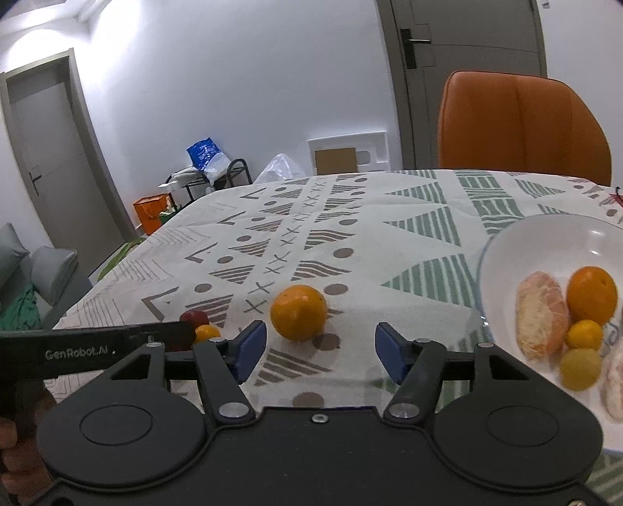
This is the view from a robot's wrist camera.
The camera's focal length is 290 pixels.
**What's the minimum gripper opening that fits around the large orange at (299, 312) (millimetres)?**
Around 37 millimetres across.

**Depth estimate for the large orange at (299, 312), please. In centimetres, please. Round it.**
Looks like 18 centimetres.

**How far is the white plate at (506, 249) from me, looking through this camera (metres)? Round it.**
Somewhere near 0.17 metres.

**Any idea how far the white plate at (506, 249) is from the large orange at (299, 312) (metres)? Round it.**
approx 0.15 metres

